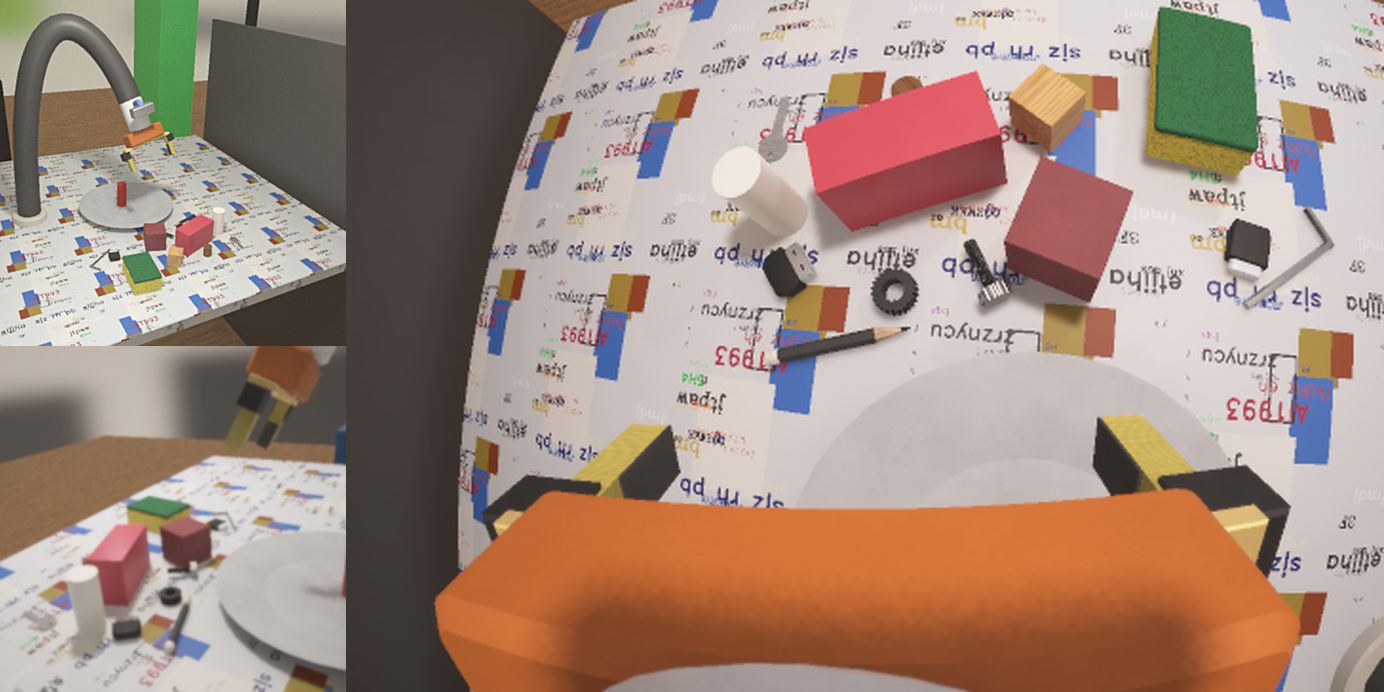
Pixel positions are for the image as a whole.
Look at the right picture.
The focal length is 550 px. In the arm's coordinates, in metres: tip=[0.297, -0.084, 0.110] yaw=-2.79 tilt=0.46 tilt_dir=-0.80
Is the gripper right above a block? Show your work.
Block: pixel (1065, 229)
Where the gripper would land: (962, 436)
Offset right in the picture ≈ 0.061 m
Offset up in the picture ≈ 0.098 m
Picture right, in the arm's axes = (cos(yaw), sin(yaw)) = (cos(-2.79), sin(-2.79)) = (-0.939, -0.344)
Picture up, in the arm's axes = (-sin(yaw), cos(yaw)) = (0.344, -0.939)
Move = offset right * picture right + offset up * picture up = 0.061 * (-0.939, -0.344) + 0.098 * (0.344, -0.939) = (-0.024, -0.113) m
New position = tip + move = (0.297, -0.084) + (-0.024, -0.113) = (0.273, -0.197) m
Distance to move = sqrt((-0.024)^2 + (-0.113)^2) = 0.116 m
Lined up (within 0.02 m)? 0.116 >= 0.02, so no
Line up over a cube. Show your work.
Cube: pixel (1046, 107)
Where the gripper would land: (962, 436)
Offset right in the picture ≈ 0.061 m
Offset up in the picture ≈ 0.180 m
Picture right, in the arm's axes = (cos(yaw), sin(yaw)) = (cos(-2.79), sin(-2.79)) = (-0.939, -0.344)
Picture up, in the arm's axes = (-sin(yaw), cos(yaw)) = (0.344, -0.939)
Move = offset right * picture right + offset up * picture up = 0.061 * (-0.939, -0.344) + 0.180 * (0.344, -0.939) = (0.005, -0.190) m
New position = tip + move = (0.297, -0.084) + (0.005, -0.190) = (0.302, -0.274) m
Distance to move = sqrt(0.005^2 + (-0.190)^2) = 0.190 m
Lined up to begin with (within 0.02 m)? 0.190 >= 0.02, so no
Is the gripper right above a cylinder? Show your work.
Cylinder: pixel (759, 190)
Where the gripper would land: (962, 436)
Offset right in the picture ≈ -0.099 m
Offset up in the picture ≈ 0.134 m
Picture right, in the arm's axes = (cos(yaw), sin(yaw)) = (cos(-2.79), sin(-2.79)) = (-0.939, -0.344)
Picture up, in the arm's axes = (-sin(yaw), cos(yaw)) = (0.344, -0.939)
Move = offset right * picture right + offset up * picture up = -0.099 * (-0.939, -0.344) + 0.134 * (0.344, -0.939) = (0.139, -0.092) m
New position = tip + move = (0.297, -0.084) + (0.139, -0.092) = (0.436, -0.176) m
Distance to move = sqrt(0.139^2 + (-0.092)^2) = 0.167 m
Lined up (within 0.02 m)? 0.167 >= 0.02, so no
